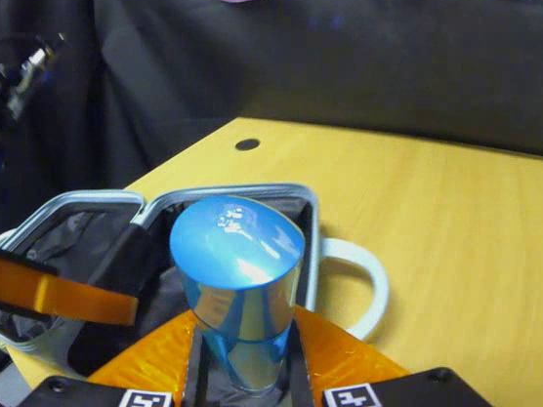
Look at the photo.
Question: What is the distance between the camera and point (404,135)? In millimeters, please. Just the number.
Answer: 614

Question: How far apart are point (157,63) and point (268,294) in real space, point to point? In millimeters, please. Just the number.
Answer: 925

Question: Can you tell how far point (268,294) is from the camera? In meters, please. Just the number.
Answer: 0.08

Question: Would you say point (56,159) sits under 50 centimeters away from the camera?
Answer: nope

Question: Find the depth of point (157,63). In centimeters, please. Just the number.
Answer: 79

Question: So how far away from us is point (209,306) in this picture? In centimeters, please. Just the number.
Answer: 8

